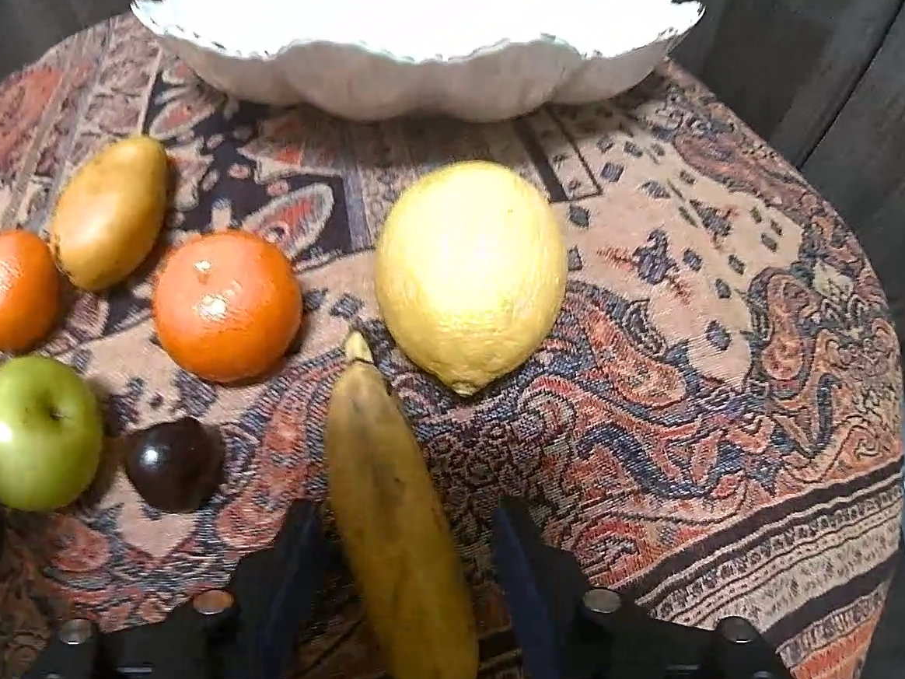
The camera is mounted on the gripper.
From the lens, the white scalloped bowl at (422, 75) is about 13 centimeters away.
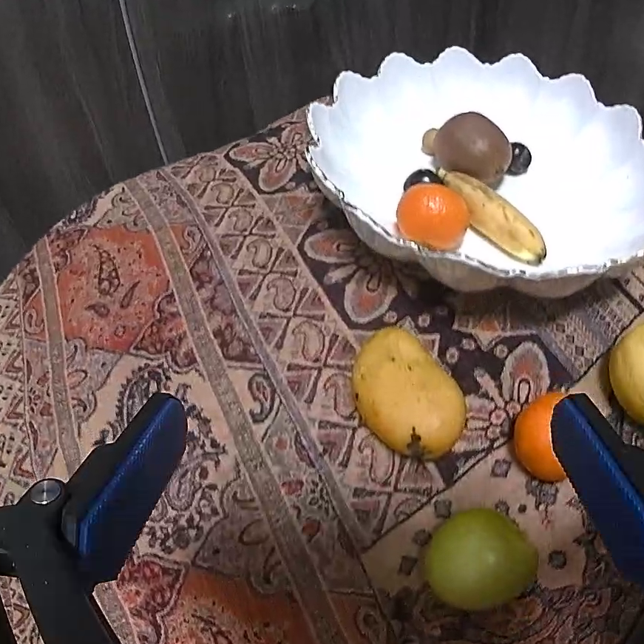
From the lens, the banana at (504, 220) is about 29 centimeters away.
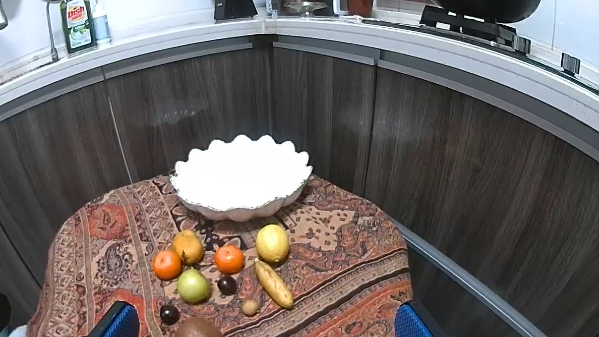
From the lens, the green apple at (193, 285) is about 43 centimeters away.
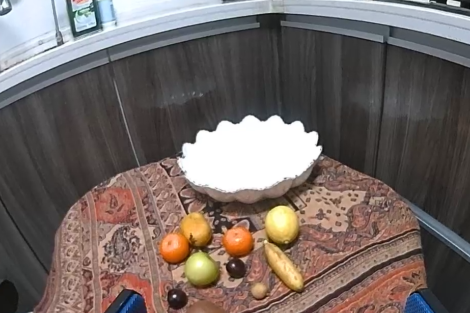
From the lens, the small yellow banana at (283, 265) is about 43 centimeters away.
